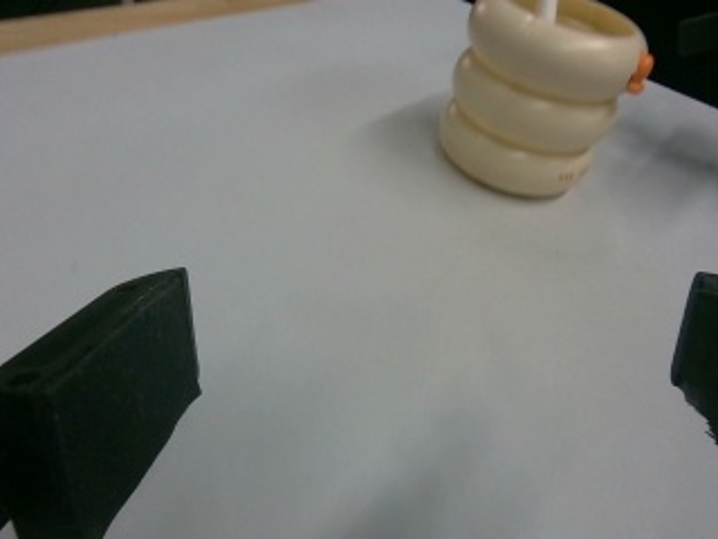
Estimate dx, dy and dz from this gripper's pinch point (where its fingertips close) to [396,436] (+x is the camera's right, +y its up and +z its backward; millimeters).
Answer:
(-3, -55, -67)

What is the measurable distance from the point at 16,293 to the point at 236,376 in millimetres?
95

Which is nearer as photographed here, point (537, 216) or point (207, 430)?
point (207, 430)

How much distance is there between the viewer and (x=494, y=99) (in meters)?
0.269

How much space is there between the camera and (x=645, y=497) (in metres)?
0.175

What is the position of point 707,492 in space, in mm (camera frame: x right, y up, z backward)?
(135, -87, -180)

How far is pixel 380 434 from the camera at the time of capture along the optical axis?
0.179 m

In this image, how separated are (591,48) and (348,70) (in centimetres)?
20.8

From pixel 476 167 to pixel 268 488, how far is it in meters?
0.217

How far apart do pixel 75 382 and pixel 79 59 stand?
353 mm

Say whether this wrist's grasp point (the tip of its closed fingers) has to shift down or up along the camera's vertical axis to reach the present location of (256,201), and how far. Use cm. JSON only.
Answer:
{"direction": "up", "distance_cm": 4.3}

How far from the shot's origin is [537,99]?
259 millimetres

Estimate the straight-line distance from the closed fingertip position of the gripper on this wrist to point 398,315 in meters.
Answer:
0.110

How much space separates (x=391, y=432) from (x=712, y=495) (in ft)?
0.419

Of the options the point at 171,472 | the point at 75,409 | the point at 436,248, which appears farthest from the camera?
the point at 436,248

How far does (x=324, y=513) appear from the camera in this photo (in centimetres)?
15.7

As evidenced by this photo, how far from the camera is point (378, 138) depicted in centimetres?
32.9

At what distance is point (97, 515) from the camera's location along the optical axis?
0.067 metres

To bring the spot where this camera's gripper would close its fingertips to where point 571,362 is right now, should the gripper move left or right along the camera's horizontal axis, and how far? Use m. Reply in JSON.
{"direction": "right", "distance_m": 0.080}

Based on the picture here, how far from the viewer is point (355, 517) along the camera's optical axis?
157mm

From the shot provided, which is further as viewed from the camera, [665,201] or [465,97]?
[665,201]

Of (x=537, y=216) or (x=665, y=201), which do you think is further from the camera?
(x=665, y=201)

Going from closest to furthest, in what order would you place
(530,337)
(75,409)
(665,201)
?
(75,409)
(530,337)
(665,201)

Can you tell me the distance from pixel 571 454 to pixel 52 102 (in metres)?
0.334

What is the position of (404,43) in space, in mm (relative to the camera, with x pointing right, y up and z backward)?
(44, 215, -460)

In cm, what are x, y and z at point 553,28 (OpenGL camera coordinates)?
(9.9, 12.3, -24.1)

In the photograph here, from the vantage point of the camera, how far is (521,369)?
0.209m
